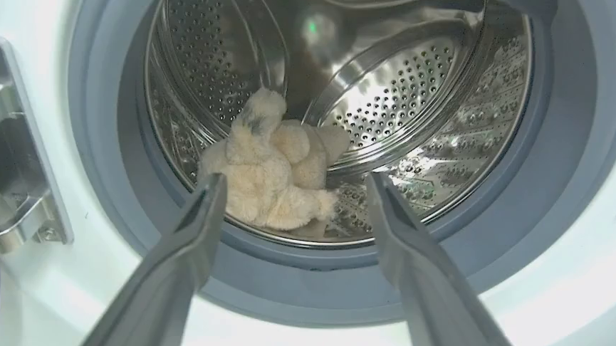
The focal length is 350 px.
The spot at pixel 41,230 appears at a camera distance of 23.6 centimeters.
The depth of the spot at pixel 275,275 is 32.4 centimeters.
The camera's distance to the spot at pixel 562,328 comes out to 29.3 centimeters.
